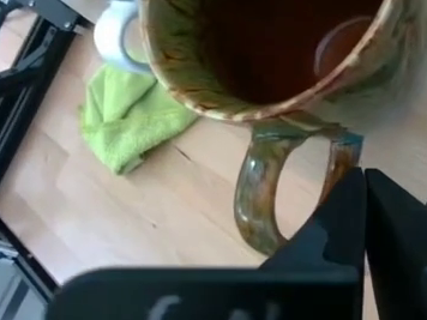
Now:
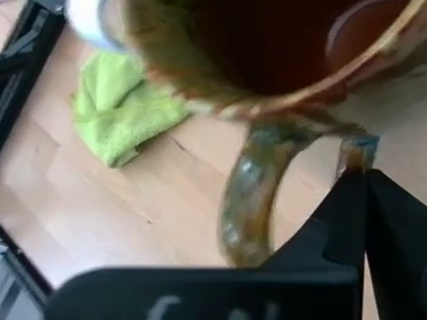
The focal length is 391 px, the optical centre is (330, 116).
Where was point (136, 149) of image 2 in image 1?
[141, 156]
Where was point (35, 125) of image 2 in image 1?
[44, 136]
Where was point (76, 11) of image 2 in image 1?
[99, 37]
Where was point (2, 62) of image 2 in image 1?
[14, 77]
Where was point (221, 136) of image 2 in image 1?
[220, 142]
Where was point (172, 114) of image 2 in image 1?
[174, 123]
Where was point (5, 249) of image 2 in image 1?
[16, 255]
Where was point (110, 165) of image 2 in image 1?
[117, 173]
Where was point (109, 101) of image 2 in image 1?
[116, 112]
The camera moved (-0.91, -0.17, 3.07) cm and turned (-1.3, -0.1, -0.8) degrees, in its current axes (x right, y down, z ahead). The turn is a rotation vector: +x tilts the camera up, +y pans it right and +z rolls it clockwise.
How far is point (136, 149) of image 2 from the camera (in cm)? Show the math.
Match in image 1: (141, 156)
Lens distortion: small
Without the rotation = (141, 156) rotated by (1.3, 0.1, 0.8) degrees = (142, 144)
Shift in x = 142 - 136 = 6 px, too small to triangulate
Estimated depth ~ 43.6 cm
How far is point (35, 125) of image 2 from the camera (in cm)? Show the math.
Match in image 1: (44, 136)
Lens distortion: small
Without the rotation = (44, 136) rotated by (1.3, 0.1, 0.8) degrees = (45, 123)
Shift in x = 45 - 35 = 10 px
Pixels from centre = 45 - 330 = -285 px
Depth = (focal length * move right - pixels from centre * move ahead) / shift = (391 * (-0.91) - (-285) * 3.07) / 10 = (-355.81 - (-874.95)) / 10 = 519.14 / 10 = 51.9 cm
